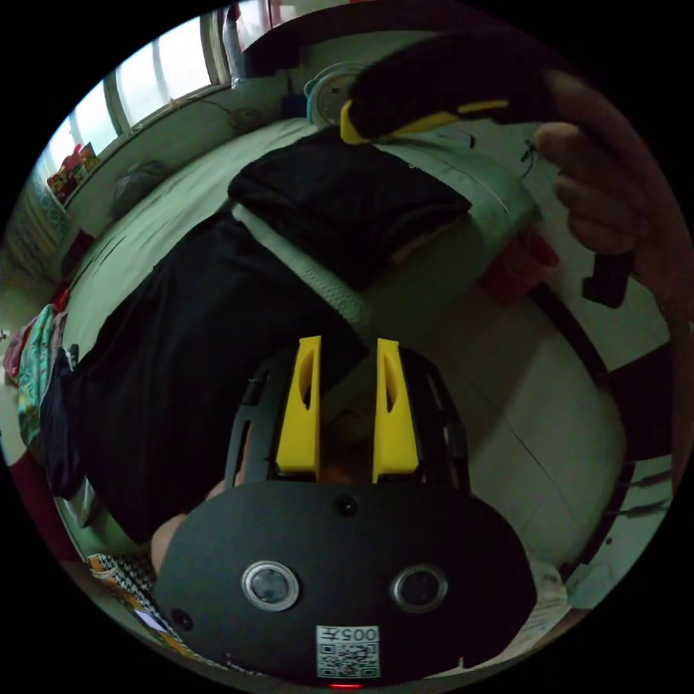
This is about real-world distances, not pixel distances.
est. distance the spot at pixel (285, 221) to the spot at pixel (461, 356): 89.2 cm
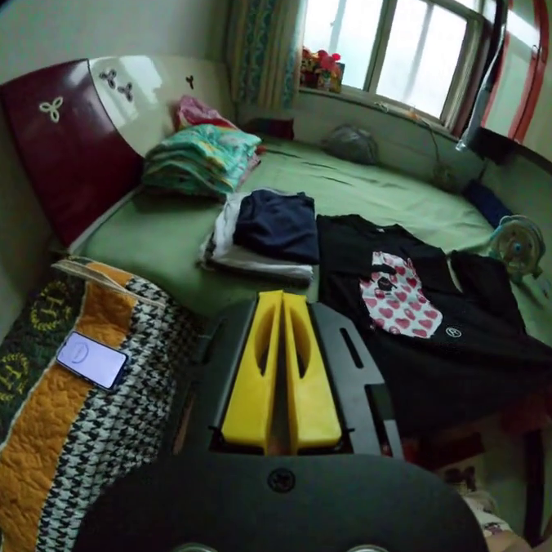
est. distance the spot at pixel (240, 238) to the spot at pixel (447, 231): 127.7 cm
